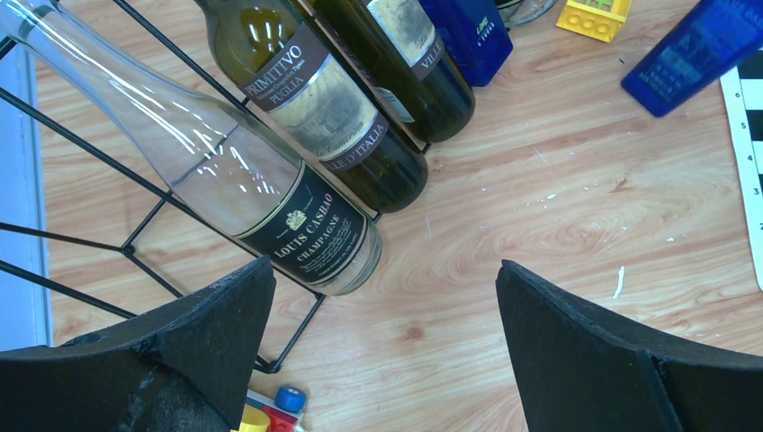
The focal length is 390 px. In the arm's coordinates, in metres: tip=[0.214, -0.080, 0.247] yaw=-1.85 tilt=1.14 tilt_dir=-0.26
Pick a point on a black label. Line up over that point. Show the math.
Black label: at (309, 234)
Going straight down, the gripper lands at: (394, 298)
Gap right in the picture ≈ -0.062 m
Gap up in the picture ≈ 0.041 m
Picture right, in the arm's axes = (cos(yaw), sin(yaw)) = (cos(-1.85), sin(-1.85)) = (-0.276, -0.961)
Picture up, in the arm's axes = (-sin(yaw), cos(yaw)) = (0.961, -0.276)
Move = gap right · picture right + gap up · picture up = -0.062 · (-0.276, -0.961) + 0.041 · (0.961, -0.276) = (0.057, 0.048) m
New position = tip + move = (0.214, -0.080) + (0.057, 0.048) = (0.271, -0.032) m
Length of the move = √(0.057² + 0.048²) = 0.075 m
Lined up already (within 0.02 m)? 0.075 ≥ 0.02, so no
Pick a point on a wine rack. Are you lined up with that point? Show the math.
Wine rack: at (265, 366)
Going straight down, the gripper lands at: (394, 298)
Gap right in the picture ≈ -0.119 m
Gap up in the picture ≈ -0.064 m
Picture right, in the arm's axes = (cos(yaw), sin(yaw)) = (cos(-1.85), sin(-1.85)) = (-0.276, -0.961)
Picture up, in the arm's axes = (-sin(yaw), cos(yaw)) = (0.961, -0.276)
Move = gap right · picture right + gap up · picture up = -0.119 · (-0.276, -0.961) + (-0.064) · (0.961, -0.276) = (-0.029, 0.132) m
New position = tip + move = (0.214, -0.080) + (-0.029, 0.132) = (0.185, 0.052) m
Length of the move = √((-0.029)² + 0.132²) = 0.135 m
Lined up (within 0.02 m)? 0.135 ≥ 0.02, so no
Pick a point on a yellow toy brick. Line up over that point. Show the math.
Yellow toy brick: at (592, 18)
Going straight down, the gripper lands at: (394, 298)
Gap right in the picture ≈ 0.214 m
Gap up in the picture ≈ 0.298 m
Picture right, in the arm's axes = (cos(yaw), sin(yaw)) = (cos(-1.85), sin(-1.85)) = (-0.276, -0.961)
Picture up, in the arm's axes = (-sin(yaw), cos(yaw)) = (0.961, -0.276)
Move = gap right · picture right + gap up · picture up = 0.214 · (-0.276, -0.961) + 0.298 · (0.961, -0.276) = (0.227, -0.288) m
New position = tip + move = (0.214, -0.080) + (0.227, -0.288) = (0.441, -0.368) m
Length of the move = √(0.227² + (-0.288)²) = 0.367 m
Lined up already (within 0.02 m)? 0.367 ≥ 0.02, so no
